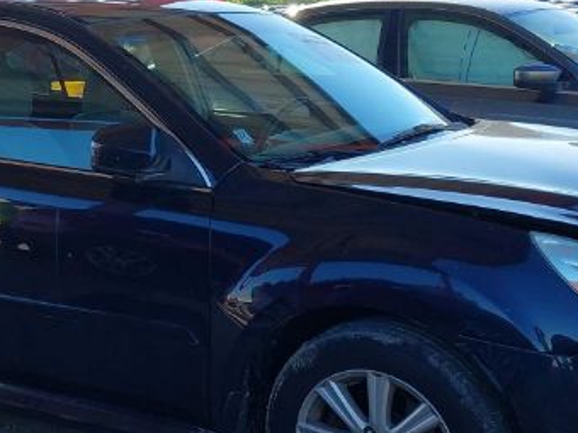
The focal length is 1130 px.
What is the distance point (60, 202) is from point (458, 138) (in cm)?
144

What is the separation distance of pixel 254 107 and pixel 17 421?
66.0 inches

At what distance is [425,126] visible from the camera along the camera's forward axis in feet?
14.1

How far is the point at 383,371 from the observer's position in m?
3.16

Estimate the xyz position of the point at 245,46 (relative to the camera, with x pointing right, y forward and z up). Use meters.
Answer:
(-0.17, 4.29, 0.64)

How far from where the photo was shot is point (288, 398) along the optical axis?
11.0 ft

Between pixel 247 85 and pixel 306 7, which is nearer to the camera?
pixel 247 85

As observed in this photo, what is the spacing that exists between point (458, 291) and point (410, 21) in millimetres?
4715

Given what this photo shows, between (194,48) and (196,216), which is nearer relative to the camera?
(196,216)

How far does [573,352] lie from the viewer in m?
2.95

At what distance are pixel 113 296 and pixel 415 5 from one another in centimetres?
444

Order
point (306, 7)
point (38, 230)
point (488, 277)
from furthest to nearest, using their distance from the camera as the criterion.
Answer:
point (306, 7) > point (38, 230) > point (488, 277)

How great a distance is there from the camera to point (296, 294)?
3.29m

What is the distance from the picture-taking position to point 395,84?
4670mm

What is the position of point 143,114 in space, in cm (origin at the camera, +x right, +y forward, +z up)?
(-48, 367, 33)

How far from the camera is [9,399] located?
393 centimetres

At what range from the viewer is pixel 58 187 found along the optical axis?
12.3ft

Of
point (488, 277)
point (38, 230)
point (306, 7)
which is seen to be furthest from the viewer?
point (306, 7)

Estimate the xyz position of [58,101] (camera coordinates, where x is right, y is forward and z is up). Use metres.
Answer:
(-0.80, 3.89, 0.40)

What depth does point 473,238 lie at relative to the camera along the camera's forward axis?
312 centimetres

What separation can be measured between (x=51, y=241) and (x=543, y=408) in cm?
168

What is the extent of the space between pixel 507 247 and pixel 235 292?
0.83m

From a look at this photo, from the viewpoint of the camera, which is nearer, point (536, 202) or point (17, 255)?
point (536, 202)
